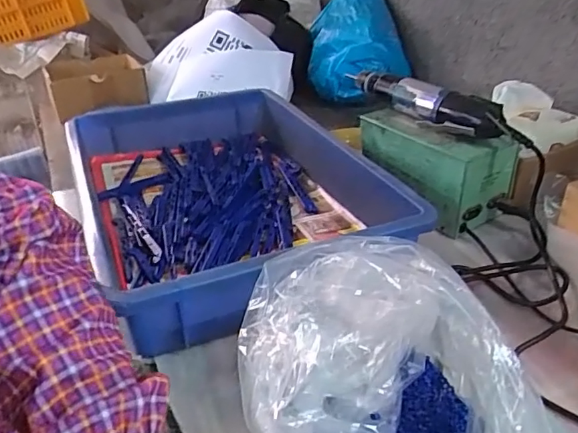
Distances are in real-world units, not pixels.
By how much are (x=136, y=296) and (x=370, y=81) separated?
42.9 cm

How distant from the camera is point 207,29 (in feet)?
3.120

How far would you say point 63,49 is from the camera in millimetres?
1290

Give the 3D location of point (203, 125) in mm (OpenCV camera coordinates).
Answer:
(-123, -132, 769)

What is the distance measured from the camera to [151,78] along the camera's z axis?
3.156ft

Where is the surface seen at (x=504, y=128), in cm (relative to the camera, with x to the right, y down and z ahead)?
(21.7, -8.9, 53.6)

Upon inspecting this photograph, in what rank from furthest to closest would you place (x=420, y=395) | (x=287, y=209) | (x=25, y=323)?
(x=287, y=209)
(x=420, y=395)
(x=25, y=323)

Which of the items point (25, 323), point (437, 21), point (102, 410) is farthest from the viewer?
point (437, 21)

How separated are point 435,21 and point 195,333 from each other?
709 mm

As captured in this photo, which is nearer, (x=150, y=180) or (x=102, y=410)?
(x=102, y=410)

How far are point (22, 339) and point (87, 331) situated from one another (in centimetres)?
3.3

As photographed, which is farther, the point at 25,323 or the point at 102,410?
the point at 25,323

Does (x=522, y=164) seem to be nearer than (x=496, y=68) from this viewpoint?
Yes

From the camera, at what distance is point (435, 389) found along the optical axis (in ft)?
1.287

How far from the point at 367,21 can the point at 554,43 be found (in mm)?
328

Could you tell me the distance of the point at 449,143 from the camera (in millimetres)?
567

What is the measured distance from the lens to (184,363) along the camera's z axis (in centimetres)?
42.5

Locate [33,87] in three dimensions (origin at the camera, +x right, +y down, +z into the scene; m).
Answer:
(-0.614, -0.309, 1.278)

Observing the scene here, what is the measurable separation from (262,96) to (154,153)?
0.177 m

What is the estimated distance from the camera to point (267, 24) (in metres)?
0.940

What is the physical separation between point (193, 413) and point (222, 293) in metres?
0.090

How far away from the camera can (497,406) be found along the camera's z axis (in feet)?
1.016

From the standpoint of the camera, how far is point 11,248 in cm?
29.6
